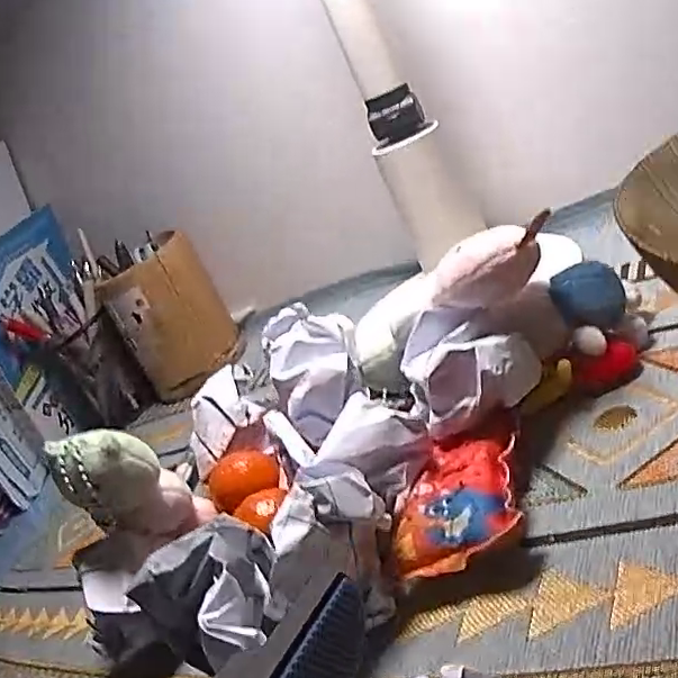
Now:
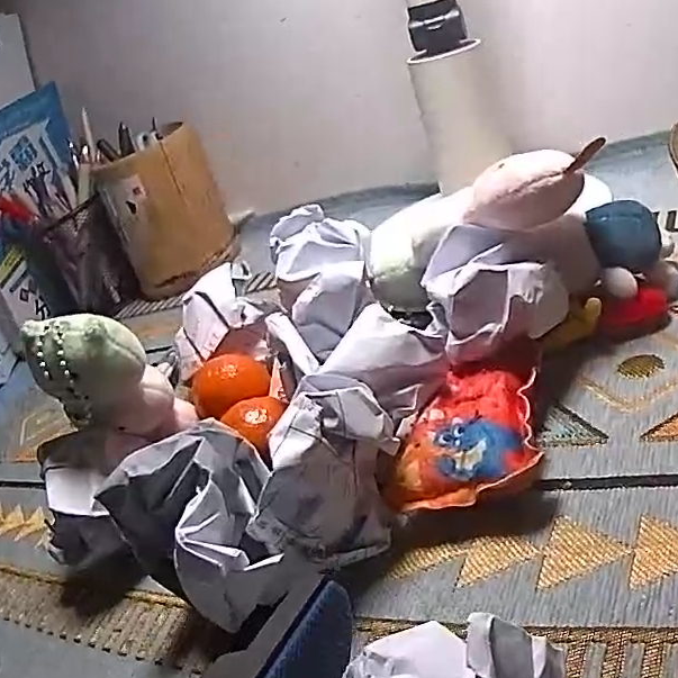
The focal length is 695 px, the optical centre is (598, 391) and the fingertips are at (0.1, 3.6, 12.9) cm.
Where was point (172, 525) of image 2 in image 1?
[195, 613]
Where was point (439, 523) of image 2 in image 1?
[436, 588]
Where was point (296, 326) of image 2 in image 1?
[292, 421]
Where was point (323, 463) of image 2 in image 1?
[321, 546]
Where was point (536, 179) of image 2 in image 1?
[491, 257]
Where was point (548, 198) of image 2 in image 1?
[506, 273]
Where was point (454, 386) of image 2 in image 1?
[441, 459]
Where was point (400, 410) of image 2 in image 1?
[392, 488]
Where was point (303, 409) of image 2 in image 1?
[298, 499]
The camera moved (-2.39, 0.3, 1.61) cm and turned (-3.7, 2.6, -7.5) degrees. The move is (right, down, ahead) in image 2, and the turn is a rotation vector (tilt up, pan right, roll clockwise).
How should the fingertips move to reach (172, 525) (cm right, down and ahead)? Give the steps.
Match in image 1: (195, 613)
Lens distortion: too large to triangulate
Estimated depth ≈ 18.3 cm
Right of the camera ≈ -13.2 cm
Down from the camera ≈ 4.2 cm
Offset = (right, down, depth) - fingertips = (-13.2, 4.2, 18.3) - (0.1, 3.6, 12.9) = (-13.3, 0.6, 5.4) cm
Between the fingers? no
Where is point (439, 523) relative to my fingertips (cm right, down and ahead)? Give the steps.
Match in image 1: (436, 588)
Lens distortion: small
Without the rotation = (436, 588) rotated by (3.7, -2.6, 7.5) degrees = (384, 518)
Shift in x = 384 - 439 = -55 px
Pixels from centre = 384 - 598 = -214 px
Depth = (focal length * move right - pixels from centre * move ahead) / shift = (695 * (-2.39) - (-214) * 1.61) / (-55) = (-1661.05 - (-344.54)) / (-55) = -1316.51 / (-55) = 23.9 cm
Right of the camera ≈ -5.7 cm
Down from the camera ≈ 4.7 cm
Offset = (right, down, depth) - fingertips = (-5.7, 4.7, 23.9) - (0.1, 3.6, 12.9) = (-5.8, 1.1, 11.0) cm
Between the fingers? no
